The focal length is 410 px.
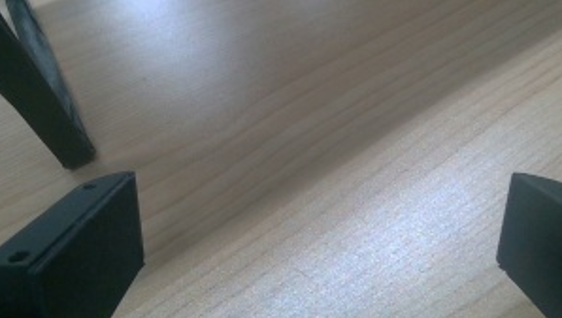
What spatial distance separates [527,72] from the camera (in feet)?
0.591

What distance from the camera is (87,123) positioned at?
19.0 centimetres

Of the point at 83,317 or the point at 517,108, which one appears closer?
the point at 83,317

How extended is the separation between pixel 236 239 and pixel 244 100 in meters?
0.071

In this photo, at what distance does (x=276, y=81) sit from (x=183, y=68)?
0.164 feet

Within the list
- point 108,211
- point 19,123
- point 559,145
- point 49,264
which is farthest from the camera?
point 19,123

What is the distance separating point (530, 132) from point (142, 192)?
154 mm

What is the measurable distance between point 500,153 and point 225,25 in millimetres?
155

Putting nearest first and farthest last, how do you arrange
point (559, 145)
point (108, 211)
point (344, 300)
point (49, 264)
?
point (49, 264), point (108, 211), point (344, 300), point (559, 145)

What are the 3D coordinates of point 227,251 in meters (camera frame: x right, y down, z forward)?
(-0.019, 0.032, 0.140)

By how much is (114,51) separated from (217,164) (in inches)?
4.26

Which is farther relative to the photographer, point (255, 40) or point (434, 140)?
point (255, 40)

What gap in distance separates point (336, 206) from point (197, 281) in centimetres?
5.5

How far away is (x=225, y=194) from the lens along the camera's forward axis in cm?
15.5

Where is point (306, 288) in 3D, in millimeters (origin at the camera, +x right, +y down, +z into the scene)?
(8, 41, 129)

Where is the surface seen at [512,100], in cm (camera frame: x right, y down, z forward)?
(9.7, -2.4, 17.0)

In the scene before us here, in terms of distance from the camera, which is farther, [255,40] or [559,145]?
[255,40]

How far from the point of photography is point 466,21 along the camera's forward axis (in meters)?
0.208

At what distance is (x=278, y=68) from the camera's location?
20.0 centimetres

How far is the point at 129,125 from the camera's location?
7.32 inches

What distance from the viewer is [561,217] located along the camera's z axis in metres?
0.076

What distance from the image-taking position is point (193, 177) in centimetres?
16.2

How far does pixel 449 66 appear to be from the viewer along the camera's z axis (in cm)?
18.8
